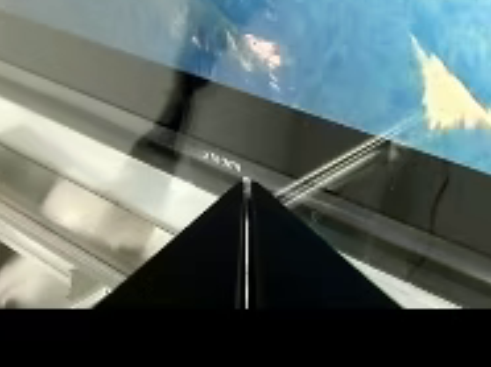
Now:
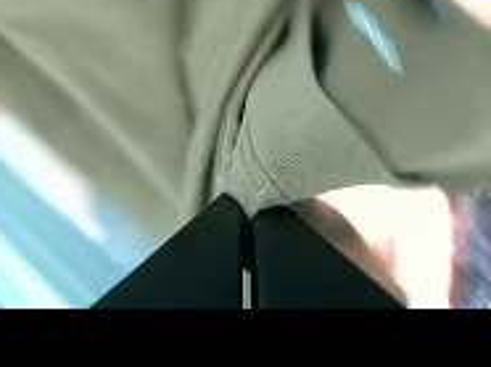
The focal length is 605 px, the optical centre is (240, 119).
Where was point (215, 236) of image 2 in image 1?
on the gripper
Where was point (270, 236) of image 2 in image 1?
on the gripper
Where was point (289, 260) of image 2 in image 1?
on the gripper
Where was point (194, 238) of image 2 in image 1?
on the gripper
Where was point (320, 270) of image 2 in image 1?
on the gripper
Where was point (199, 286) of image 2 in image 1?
on the gripper
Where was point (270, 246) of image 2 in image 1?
on the gripper
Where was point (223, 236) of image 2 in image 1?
on the gripper
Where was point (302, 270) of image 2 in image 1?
on the gripper
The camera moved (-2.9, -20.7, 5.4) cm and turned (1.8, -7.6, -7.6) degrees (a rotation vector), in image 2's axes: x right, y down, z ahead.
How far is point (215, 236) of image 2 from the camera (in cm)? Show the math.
Match in image 1: it moves with the camera, so can't triangulate
Depth: about 12.8 cm
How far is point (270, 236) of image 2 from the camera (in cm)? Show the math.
Match in image 1: it moves with the camera, so can't triangulate
Depth: about 13.0 cm
